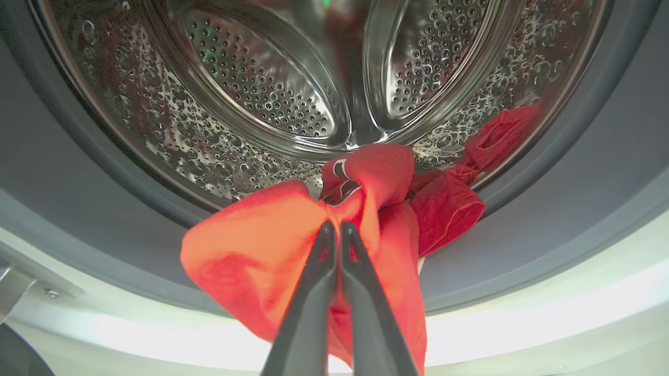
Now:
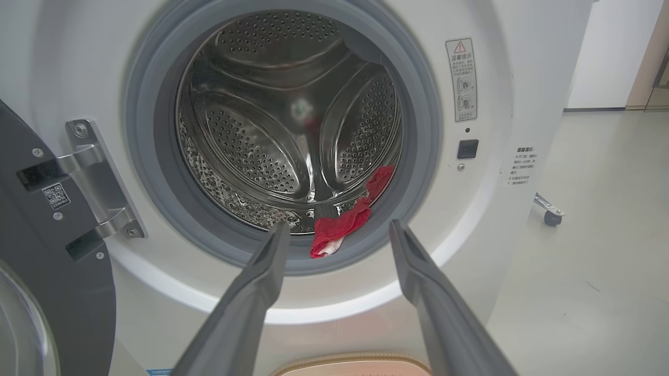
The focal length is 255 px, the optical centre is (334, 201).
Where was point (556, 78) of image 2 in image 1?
out of view
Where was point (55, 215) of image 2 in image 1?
out of view
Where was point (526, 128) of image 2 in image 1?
out of view
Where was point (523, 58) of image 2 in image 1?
out of view
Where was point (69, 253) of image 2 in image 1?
out of view
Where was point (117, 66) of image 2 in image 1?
out of view
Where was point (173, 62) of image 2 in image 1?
out of view
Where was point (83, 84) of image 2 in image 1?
out of view
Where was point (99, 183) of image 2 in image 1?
out of view
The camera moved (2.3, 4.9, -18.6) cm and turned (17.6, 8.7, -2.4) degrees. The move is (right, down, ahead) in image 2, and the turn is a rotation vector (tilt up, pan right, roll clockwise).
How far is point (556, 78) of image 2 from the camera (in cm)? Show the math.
In image 1: out of view, so can't triangulate
Depth by eye ~ 25.4 cm
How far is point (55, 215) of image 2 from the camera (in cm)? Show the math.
In image 1: out of view, so can't triangulate
Depth by eye ~ 21.3 cm
